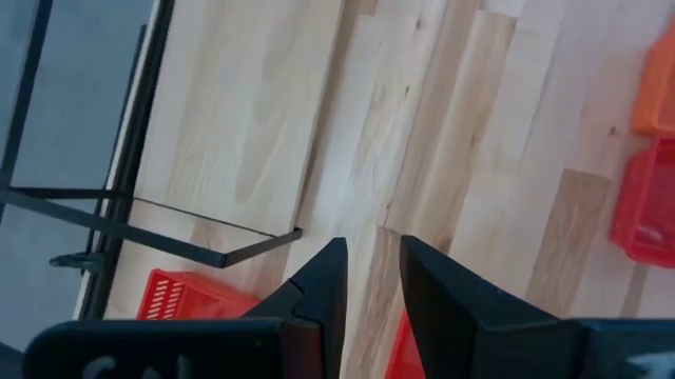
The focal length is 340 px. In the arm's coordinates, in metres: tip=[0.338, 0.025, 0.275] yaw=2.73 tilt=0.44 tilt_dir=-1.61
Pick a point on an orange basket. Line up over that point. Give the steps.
Orange basket: pixel (655, 110)
Where the gripper would land: (393, 224)
Error right in the image ≈ 0.246 m
Error up in the image ≈ 0.109 m
Image right, in the arm's axes = (cos(yaw), sin(yaw)) = (cos(2.73), sin(2.73)) = (-0.916, 0.400)
Image up, in the arm's axes = (-sin(yaw), cos(yaw)) = (-0.400, -0.916)
Move = error right × image right + error up × image up = 0.246 × (-0.916, 0.400) + 0.109 × (-0.400, -0.916) = (-0.269, -0.001) m
Goal = tip + move = (0.338, 0.025) + (-0.269, -0.001) = (0.069, 0.024) m
Distance to move = √((-0.269)² + (-0.001)²) = 0.269 m
Already lined up (within 0.02 m)? 0.269 ≥ 0.02, so no
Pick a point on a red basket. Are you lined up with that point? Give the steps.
Red basket: pixel (184, 296)
Where the gripper would land: (393, 224)
Error right in the image ≈ -0.259 m
Error up in the image ≈ -0.090 m
Image right, in the arm's axes = (cos(yaw), sin(yaw)) = (cos(2.73), sin(2.73)) = (-0.916, 0.400)
Image up, in the arm's axes = (-sin(yaw), cos(yaw)) = (-0.400, -0.916)
Move = error right × image right + error up × image up = -0.259 × (-0.916, 0.400) + (-0.090) × (-0.400, -0.916) = (0.273, -0.021) m
Goal = tip + move = (0.338, 0.025) + (0.273, -0.021) = (0.611, 0.004) m
Distance to move = √(0.273² + (-0.021)²) = 0.274 m
Lined up (within 0.02 m)? 0.274 ≥ 0.02, so no
